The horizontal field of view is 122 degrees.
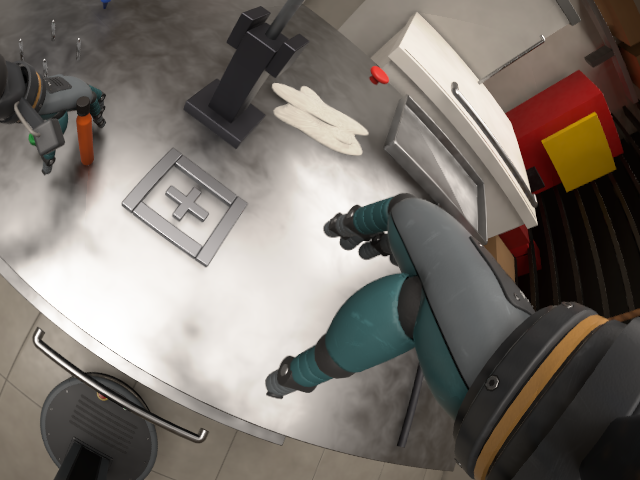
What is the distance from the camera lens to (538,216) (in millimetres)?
2456

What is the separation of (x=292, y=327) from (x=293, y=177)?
0.282 m

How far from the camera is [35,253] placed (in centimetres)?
27.1

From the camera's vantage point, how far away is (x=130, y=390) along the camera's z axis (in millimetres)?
818

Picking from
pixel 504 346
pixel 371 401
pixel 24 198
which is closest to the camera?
pixel 504 346

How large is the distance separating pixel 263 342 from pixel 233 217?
19.9 cm

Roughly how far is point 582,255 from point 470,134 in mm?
1883

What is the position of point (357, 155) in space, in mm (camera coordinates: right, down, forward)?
(90, -203, 697)

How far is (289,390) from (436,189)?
80.5 cm

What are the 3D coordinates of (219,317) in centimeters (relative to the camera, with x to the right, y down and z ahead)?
(-14.5, 11.2, 40.5)

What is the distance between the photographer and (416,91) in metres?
0.984

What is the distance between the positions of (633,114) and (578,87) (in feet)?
3.447

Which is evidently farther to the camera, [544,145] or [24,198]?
[544,145]

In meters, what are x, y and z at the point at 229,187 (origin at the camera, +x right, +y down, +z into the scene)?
(-0.152, -0.088, 0.483)

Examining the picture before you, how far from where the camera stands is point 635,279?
129.4 cm

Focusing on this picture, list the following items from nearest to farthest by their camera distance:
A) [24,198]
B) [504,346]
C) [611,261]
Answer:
[504,346]
[24,198]
[611,261]

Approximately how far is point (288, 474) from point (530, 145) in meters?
2.724

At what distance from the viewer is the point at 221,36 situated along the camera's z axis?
589 millimetres

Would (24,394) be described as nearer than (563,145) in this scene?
Yes

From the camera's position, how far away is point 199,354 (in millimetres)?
370

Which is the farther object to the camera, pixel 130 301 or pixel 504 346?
pixel 130 301

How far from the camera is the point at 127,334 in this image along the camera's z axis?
12.66 inches

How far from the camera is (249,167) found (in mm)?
520
